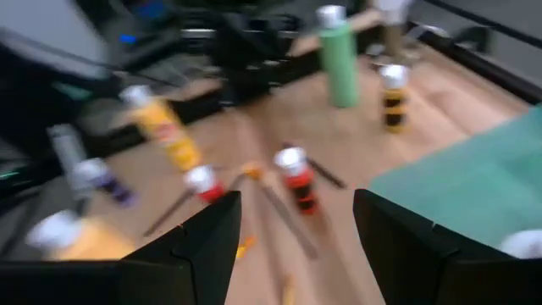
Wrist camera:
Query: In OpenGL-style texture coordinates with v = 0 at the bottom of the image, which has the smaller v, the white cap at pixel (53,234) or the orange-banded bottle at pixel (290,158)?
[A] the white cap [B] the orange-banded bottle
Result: A
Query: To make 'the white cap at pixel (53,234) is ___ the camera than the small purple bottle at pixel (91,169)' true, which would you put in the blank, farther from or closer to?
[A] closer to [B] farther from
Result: A
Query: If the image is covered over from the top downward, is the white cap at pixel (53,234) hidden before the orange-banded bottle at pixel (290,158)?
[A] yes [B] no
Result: B
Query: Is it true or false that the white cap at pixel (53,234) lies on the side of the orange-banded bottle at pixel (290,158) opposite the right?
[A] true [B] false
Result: A
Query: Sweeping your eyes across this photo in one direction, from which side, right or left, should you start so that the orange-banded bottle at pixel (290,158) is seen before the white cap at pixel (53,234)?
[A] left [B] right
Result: B
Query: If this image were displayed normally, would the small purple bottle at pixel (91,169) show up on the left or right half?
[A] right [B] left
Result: B
